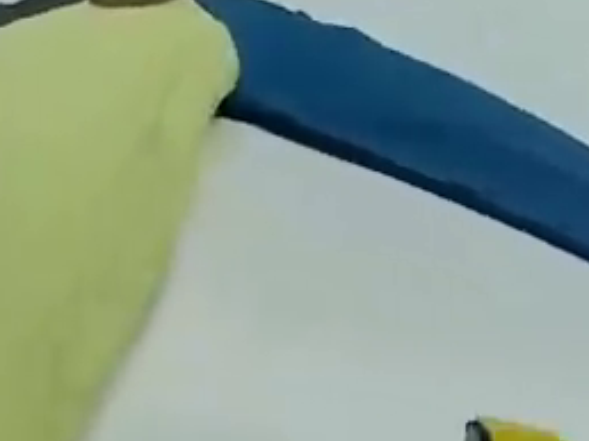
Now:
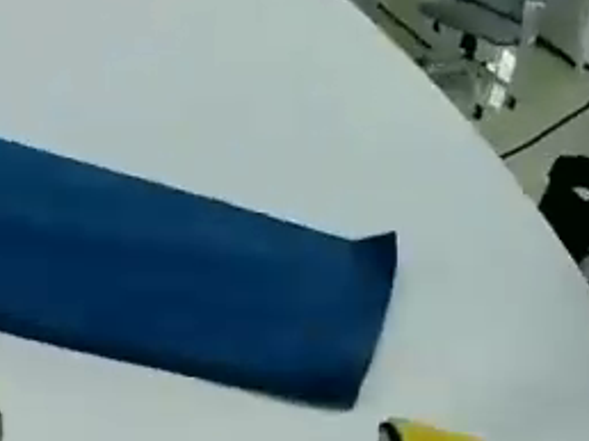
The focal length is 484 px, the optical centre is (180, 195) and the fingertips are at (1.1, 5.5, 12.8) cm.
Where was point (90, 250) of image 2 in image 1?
[521, 162]
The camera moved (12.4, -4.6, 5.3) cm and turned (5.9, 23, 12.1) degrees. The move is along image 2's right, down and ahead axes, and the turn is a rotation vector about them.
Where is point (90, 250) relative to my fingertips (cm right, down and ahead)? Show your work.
In image 1: (521, 162)
Lens distortion: too large to triangulate
Estimated depth ≈ 21.3 cm
Right of the camera = (x − centre x) × depth / focal length = (90 − 180) × 21.3 / 484 = -4.0 cm
Down from the camera = (y − centre y) × depth / focal length = (250 − 195) × 21.3 / 484 = 2.4 cm
From the fingertips = (right, down, depth) − fingertips = (-4.0, 2.4, 21.3) − (1.1, 5.5, 12.8) = (-5.1, -3.1, 8.5) cm
Is that point where the fingertips would close? no
